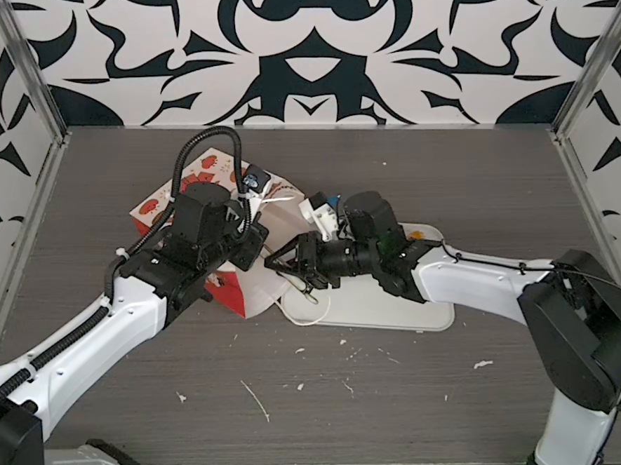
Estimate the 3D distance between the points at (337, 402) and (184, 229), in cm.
42.5
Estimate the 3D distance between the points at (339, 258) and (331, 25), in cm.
51.9
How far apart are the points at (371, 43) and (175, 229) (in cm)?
66.9
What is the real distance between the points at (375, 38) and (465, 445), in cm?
76.0
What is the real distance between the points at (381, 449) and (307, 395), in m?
0.136
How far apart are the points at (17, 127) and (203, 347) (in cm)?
61.2
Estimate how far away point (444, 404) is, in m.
0.843
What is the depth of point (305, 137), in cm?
125.3
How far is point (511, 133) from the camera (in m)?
1.241
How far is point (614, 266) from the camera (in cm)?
104.9
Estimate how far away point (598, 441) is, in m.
0.579
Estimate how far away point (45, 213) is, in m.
1.118
